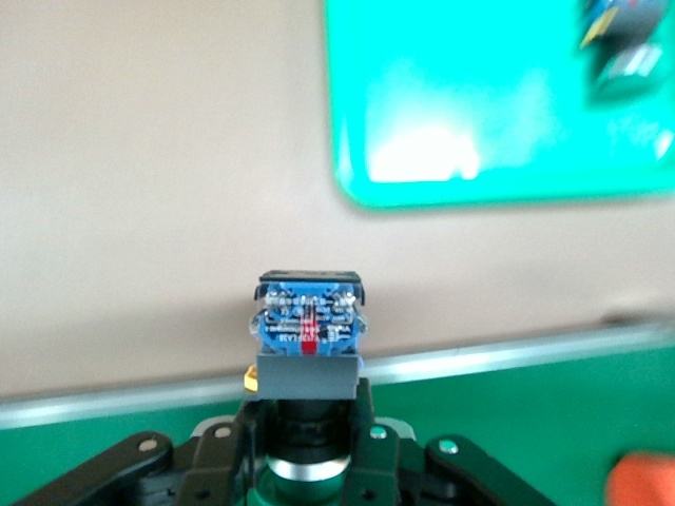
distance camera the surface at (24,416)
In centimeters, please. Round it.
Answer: 21 cm
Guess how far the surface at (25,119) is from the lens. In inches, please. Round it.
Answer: 11 in
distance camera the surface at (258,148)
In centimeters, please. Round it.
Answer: 28 cm
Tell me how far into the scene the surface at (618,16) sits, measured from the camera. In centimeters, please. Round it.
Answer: 25 cm
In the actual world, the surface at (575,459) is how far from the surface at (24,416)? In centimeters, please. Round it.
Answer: 29 cm
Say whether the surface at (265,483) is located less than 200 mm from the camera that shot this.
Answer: yep
